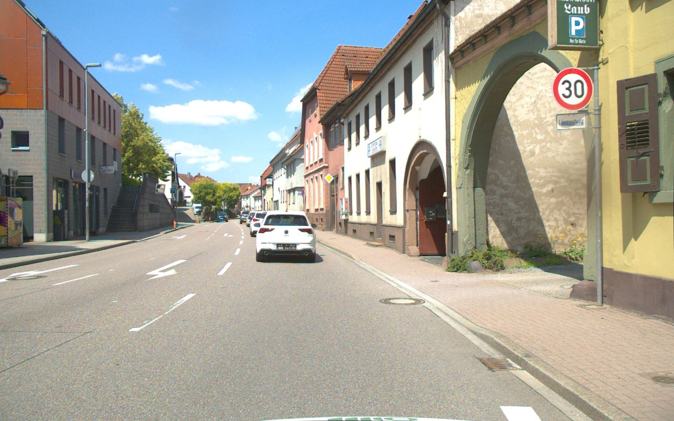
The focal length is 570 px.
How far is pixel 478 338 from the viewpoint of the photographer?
6838mm

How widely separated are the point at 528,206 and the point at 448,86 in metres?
3.36

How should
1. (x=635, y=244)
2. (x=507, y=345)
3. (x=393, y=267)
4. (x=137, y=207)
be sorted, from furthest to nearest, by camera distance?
(x=137, y=207) → (x=393, y=267) → (x=635, y=244) → (x=507, y=345)

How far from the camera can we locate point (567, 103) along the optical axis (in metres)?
7.99

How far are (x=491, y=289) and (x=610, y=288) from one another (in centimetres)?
240

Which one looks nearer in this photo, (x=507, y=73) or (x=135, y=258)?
(x=507, y=73)

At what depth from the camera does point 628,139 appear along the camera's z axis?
728cm

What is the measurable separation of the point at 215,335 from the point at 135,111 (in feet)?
161

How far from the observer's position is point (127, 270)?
14253 mm

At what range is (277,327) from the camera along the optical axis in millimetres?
7282

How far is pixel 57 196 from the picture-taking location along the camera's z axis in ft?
94.6

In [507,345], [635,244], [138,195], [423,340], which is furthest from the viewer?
[138,195]

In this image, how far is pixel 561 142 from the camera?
13536 mm

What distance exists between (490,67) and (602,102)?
4.15 metres

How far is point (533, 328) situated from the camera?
22.2ft

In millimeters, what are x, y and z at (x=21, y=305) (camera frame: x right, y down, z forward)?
(-5096, 1493, 8999)

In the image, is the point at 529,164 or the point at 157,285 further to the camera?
the point at 529,164

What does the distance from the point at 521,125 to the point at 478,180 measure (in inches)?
70.7

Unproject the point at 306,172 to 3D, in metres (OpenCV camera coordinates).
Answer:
(-2.82, -2.58, 44.40)

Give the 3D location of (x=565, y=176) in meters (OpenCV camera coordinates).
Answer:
(5.46, -0.70, 13.92)

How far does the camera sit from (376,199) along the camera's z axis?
22219mm

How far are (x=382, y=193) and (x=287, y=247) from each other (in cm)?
701

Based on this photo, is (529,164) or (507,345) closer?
(507,345)
